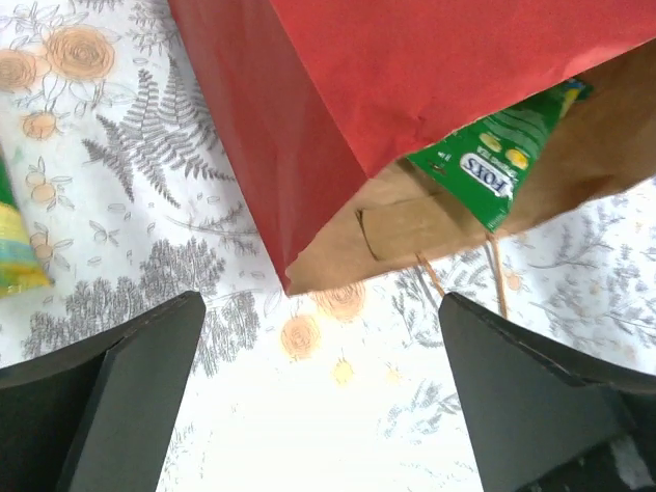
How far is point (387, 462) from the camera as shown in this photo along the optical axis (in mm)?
276

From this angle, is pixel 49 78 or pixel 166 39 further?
pixel 166 39

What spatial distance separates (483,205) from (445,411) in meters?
0.158

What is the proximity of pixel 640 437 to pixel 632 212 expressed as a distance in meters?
0.446

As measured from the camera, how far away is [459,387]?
128mm

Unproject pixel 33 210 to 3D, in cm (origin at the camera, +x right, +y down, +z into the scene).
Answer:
(-17.6, -2.1, 24.0)

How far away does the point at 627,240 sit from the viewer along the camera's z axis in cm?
39.5

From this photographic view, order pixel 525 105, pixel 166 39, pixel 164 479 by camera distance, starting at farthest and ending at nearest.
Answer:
1. pixel 525 105
2. pixel 166 39
3. pixel 164 479

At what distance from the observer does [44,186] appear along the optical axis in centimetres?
24.4

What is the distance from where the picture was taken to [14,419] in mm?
60

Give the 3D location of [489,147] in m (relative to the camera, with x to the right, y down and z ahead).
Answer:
(0.124, -0.075, 0.308)

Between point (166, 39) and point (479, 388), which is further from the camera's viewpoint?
point (166, 39)

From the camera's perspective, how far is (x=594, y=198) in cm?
35.7

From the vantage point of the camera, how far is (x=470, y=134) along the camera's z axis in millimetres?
312

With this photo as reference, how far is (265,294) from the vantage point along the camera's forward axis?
0.273m

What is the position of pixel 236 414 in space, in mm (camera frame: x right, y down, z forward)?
(-58, 106, 252)

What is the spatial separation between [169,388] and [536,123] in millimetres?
321

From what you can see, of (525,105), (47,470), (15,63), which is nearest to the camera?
(47,470)

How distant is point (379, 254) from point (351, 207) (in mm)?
40

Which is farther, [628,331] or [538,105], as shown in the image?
[628,331]

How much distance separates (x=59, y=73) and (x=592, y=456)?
32.6cm

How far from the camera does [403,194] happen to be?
1.033 feet

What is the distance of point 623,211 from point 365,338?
31.1 cm
